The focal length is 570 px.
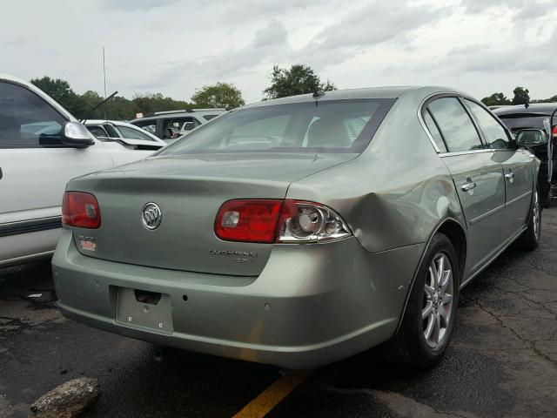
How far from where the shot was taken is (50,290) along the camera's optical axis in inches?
181

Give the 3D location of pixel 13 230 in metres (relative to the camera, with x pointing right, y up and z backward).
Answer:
(-1.88, -0.15, -4.04)

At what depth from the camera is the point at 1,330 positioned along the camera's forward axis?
3695 mm

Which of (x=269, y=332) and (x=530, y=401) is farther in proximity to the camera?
(x=530, y=401)

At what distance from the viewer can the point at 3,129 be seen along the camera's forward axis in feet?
13.8

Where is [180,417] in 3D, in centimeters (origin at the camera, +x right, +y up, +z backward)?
(-43, -91, -247)

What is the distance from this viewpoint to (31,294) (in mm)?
4508

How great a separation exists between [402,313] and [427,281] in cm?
37

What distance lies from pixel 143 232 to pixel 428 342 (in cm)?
149

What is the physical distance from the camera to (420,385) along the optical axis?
106 inches

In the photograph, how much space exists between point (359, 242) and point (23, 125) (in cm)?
318

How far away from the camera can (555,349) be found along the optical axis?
3.09 meters

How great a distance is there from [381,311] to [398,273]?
0.19 meters

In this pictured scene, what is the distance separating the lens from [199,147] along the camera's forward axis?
3.28 meters

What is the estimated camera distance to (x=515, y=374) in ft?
9.16

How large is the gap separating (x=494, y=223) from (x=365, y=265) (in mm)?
1848

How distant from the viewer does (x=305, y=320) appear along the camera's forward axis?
2117 millimetres

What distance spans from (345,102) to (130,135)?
8417 millimetres

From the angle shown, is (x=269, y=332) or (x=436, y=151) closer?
(x=269, y=332)

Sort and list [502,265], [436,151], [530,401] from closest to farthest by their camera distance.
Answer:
1. [530,401]
2. [436,151]
3. [502,265]

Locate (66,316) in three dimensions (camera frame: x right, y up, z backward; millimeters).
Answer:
(-1034, -524, -2771)

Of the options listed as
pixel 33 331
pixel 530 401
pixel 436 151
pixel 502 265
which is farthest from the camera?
pixel 502 265

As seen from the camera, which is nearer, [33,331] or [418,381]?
[418,381]
